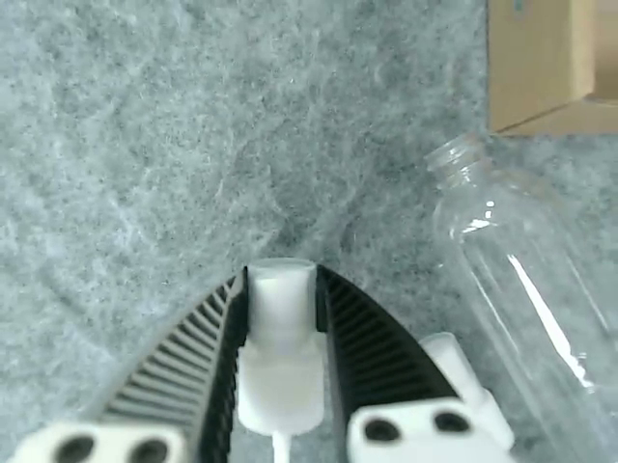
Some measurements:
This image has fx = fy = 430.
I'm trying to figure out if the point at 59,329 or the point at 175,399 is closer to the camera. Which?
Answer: point at 175,399
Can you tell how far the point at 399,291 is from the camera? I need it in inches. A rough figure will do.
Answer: 6
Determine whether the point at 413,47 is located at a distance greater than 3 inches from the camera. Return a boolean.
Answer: True
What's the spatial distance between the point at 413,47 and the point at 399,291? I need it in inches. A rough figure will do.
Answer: 4
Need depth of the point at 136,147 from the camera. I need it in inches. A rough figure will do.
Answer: 7
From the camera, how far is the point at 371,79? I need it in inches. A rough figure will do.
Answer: 7
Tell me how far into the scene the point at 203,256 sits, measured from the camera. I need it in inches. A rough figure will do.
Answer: 7
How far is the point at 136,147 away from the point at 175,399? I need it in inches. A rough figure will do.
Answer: 4
